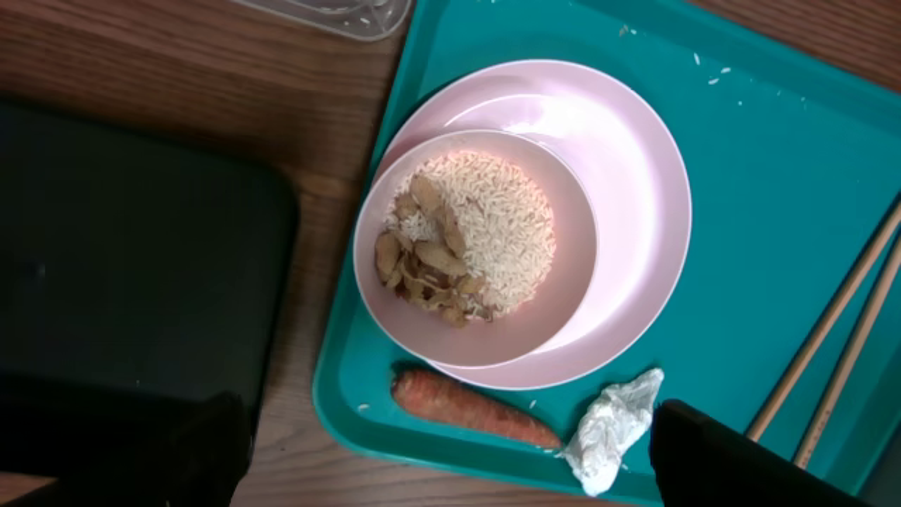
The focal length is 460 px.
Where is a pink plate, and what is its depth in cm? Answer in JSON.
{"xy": [552, 100], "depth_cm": 25.1}
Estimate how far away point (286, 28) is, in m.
0.233
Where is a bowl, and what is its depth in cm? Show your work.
Position in the image: (489, 344)
Opposite edges: (354, 248), (596, 248)
Size in pixels = 596 − 354 = 242 px
Real size ≈ 12.1 cm
Depth = focal length × real size / size in pixels = 460 × 12.1 / 242 = 23.0 cm
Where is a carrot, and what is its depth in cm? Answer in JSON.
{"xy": [430, 395], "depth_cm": 26.5}
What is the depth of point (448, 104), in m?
0.237
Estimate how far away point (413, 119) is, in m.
0.231
